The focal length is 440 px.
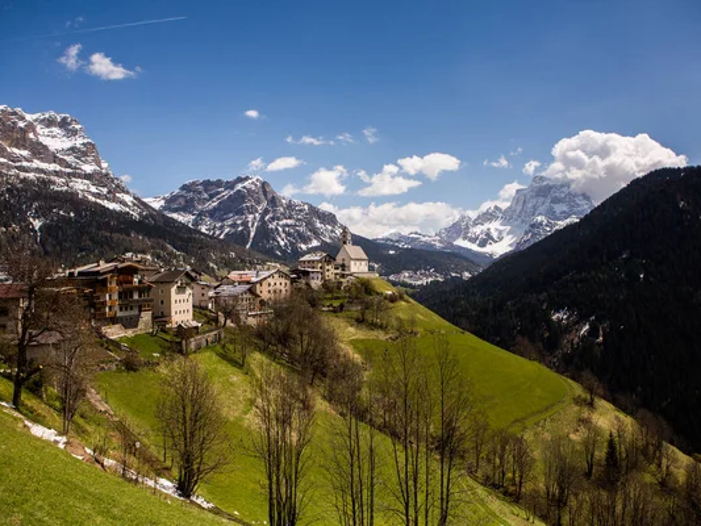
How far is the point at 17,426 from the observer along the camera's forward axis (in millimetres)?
31647

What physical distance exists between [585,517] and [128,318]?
86.3m

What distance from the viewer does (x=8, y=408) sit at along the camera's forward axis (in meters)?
35.7

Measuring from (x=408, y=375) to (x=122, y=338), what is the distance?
190ft

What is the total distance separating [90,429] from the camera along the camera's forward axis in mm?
42917

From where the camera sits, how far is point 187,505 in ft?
111

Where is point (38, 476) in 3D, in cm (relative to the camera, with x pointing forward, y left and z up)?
(2323, 1609, -1106)

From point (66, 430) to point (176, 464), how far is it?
1259 centimetres

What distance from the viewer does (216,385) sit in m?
66.2

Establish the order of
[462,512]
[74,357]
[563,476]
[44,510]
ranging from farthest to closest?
1. [563,476]
2. [462,512]
3. [74,357]
4. [44,510]

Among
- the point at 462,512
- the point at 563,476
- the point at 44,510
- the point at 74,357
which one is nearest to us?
the point at 44,510

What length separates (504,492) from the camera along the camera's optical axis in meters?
77.4

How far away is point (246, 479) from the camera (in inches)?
1875

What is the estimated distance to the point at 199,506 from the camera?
118ft

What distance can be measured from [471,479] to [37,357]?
67745mm

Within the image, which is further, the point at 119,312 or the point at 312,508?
the point at 119,312

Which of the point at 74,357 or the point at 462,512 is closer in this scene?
the point at 74,357

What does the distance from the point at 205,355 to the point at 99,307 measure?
20114 mm

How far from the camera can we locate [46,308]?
41304 millimetres

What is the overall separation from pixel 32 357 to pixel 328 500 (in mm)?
39630

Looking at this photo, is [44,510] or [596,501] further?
[596,501]

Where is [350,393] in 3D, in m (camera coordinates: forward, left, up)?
(35.47, -0.02, -10.51)

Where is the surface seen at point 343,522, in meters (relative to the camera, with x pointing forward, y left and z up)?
(45.79, 0.65, -26.91)
